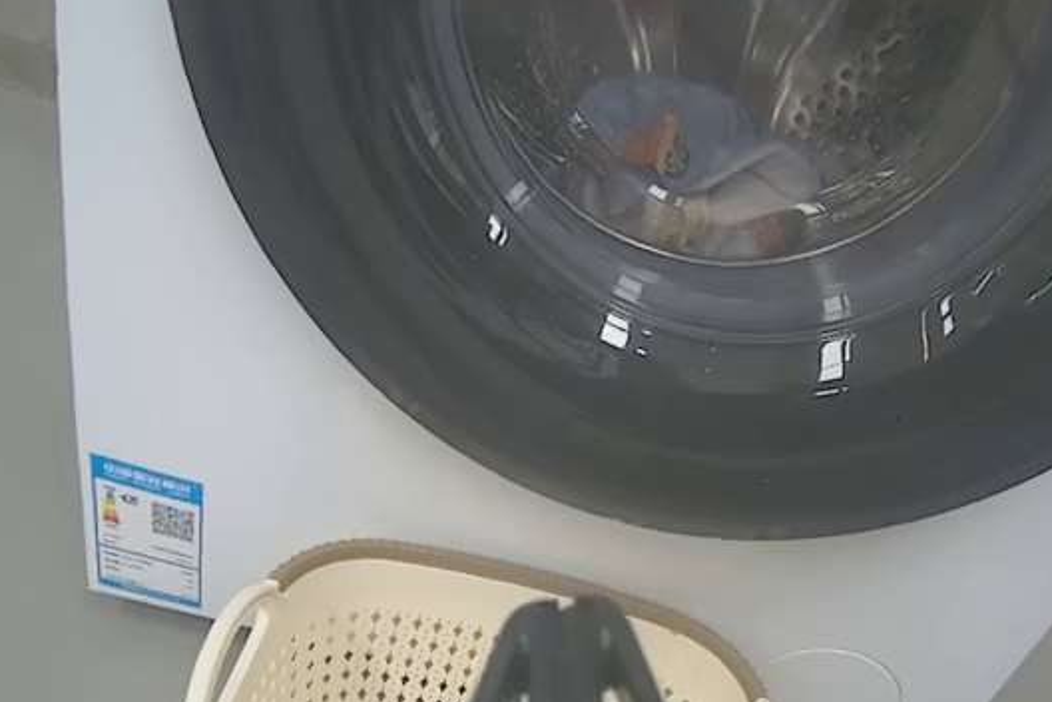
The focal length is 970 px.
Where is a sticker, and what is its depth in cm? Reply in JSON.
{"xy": [146, 501], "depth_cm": 55.8}
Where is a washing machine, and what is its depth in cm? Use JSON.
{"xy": [730, 158], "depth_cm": 51.4}
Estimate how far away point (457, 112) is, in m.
0.434
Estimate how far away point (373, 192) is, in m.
0.420
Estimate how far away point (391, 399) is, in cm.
46.8
